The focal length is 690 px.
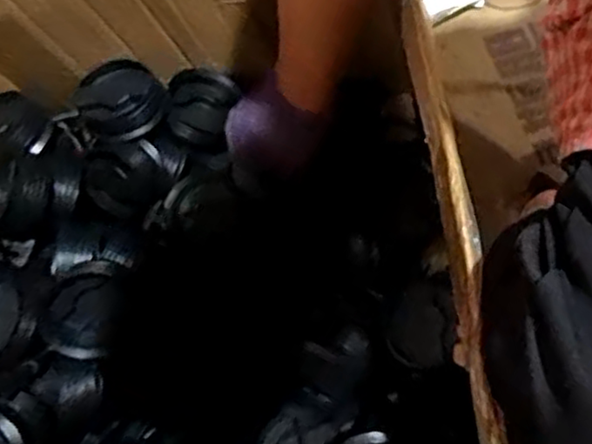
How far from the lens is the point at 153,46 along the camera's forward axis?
642 millimetres

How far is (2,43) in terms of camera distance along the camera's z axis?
0.621m

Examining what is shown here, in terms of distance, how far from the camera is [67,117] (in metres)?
0.674

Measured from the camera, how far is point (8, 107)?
2.199 feet

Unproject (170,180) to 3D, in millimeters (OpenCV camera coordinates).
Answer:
(-111, -43, 679)

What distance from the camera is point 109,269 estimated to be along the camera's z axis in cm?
62.1

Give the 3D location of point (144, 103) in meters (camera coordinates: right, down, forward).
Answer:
(-0.130, -0.109, 0.641)

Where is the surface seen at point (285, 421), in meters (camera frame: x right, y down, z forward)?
(-0.002, 0.164, 0.631)

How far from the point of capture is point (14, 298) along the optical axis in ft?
2.100

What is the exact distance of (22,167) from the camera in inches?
26.10

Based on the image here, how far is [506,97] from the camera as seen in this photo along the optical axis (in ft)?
2.470

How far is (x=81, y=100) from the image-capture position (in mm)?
647
